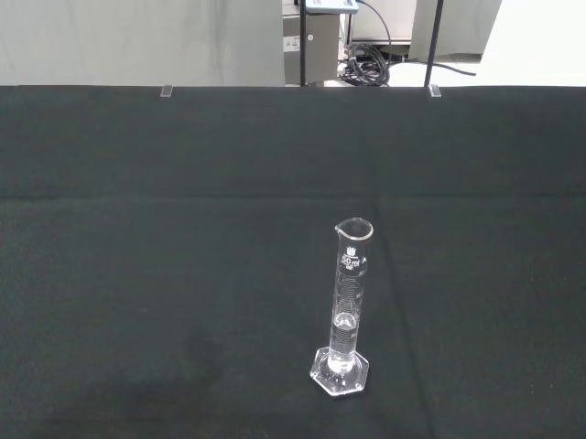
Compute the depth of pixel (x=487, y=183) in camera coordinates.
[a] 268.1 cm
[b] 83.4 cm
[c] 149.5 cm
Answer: [b] 83.4 cm
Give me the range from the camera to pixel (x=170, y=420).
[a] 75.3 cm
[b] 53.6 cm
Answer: [b] 53.6 cm
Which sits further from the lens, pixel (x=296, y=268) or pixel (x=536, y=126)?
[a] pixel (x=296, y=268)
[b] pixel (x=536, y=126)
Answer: [b] pixel (x=536, y=126)
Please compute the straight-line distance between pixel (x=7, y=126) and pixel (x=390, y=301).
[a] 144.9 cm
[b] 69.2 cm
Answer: [b] 69.2 cm
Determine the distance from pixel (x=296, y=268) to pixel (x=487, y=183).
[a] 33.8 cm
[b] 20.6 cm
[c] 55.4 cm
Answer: [a] 33.8 cm
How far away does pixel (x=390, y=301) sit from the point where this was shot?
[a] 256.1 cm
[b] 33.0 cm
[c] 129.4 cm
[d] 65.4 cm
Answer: [d] 65.4 cm
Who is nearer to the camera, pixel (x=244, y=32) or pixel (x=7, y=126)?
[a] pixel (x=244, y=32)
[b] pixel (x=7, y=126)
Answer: [b] pixel (x=7, y=126)
